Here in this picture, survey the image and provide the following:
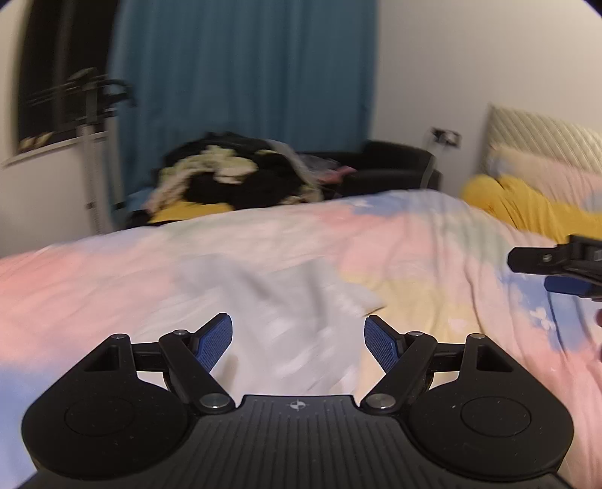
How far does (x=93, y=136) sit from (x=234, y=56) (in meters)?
0.87

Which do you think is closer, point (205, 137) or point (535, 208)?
point (535, 208)

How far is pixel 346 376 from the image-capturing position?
0.24 m

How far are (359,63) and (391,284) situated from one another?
72.14 inches

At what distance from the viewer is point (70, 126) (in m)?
1.06

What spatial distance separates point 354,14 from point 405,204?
64.91 inches

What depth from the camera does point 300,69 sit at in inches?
57.34

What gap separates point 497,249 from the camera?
0.55 m

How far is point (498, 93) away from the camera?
987 mm

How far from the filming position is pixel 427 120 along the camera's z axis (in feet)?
4.75

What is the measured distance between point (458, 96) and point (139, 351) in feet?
5.67

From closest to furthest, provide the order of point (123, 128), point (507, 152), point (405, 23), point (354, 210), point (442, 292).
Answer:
point (442, 292), point (354, 210), point (507, 152), point (123, 128), point (405, 23)

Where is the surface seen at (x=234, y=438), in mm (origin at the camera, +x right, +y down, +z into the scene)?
(-13, 39, 48)

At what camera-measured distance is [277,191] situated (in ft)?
3.84

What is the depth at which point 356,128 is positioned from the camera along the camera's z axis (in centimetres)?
186.1

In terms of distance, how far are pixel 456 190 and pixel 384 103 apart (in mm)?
813

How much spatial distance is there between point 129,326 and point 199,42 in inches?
59.12

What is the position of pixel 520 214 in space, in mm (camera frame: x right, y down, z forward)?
(793, -131, 764)

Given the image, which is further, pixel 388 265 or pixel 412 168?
pixel 412 168

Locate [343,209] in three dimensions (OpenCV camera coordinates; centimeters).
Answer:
(11.4, -10.3, 68.9)

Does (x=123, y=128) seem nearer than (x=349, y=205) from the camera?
No

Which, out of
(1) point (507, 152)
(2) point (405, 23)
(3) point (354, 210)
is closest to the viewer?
(3) point (354, 210)

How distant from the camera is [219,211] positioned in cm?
110.6
